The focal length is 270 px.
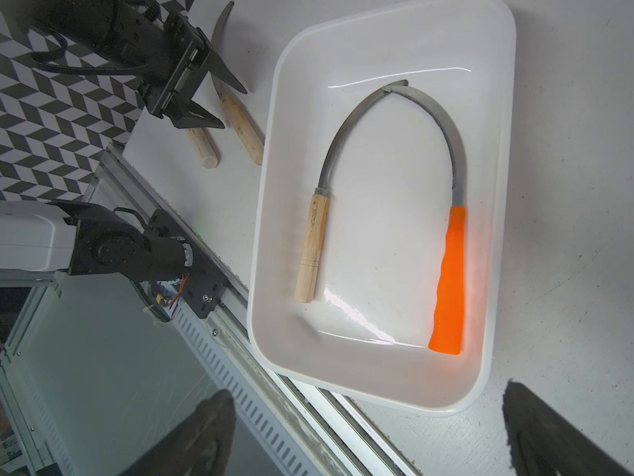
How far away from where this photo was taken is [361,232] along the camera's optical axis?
12.40 inches

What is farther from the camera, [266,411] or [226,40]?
[226,40]

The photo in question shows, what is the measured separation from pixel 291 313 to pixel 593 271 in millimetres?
307

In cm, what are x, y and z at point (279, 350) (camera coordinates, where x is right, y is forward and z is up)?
(-3.8, 28.6, -11.2)

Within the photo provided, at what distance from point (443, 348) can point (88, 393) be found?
58.2cm

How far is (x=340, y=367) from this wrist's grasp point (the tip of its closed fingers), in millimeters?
194

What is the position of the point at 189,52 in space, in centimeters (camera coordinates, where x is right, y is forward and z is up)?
(-14.7, 33.3, 20.1)

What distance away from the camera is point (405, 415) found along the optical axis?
274 mm

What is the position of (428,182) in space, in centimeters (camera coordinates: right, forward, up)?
(12.6, 28.8, 5.8)

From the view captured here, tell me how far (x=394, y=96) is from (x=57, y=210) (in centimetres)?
37.2

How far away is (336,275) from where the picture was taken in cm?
32.3

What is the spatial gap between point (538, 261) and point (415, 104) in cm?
20.4

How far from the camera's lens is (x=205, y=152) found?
419mm

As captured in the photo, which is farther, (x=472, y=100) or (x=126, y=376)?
(x=126, y=376)

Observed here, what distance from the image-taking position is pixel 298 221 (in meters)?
0.34

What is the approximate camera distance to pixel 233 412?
99mm

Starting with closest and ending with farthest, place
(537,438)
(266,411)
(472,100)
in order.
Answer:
(537,438)
(472,100)
(266,411)

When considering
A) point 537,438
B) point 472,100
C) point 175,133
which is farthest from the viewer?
point 175,133

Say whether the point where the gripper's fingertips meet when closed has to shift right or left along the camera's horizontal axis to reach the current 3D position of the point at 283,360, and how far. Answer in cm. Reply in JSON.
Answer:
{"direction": "left", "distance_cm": 4.7}

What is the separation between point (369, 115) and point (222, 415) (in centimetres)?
32.2

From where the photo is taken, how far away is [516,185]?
25.3 centimetres

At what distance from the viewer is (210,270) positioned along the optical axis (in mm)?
396

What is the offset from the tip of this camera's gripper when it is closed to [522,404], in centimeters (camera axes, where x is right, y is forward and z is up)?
(4.7, -2.0, 0.7)

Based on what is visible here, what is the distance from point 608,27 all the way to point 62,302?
0.87 meters

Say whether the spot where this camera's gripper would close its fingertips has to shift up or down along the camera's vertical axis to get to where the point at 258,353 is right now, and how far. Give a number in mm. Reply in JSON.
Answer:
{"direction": "down", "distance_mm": 55}

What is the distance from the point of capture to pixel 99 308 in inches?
19.84

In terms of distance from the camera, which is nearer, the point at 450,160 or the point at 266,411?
the point at 450,160
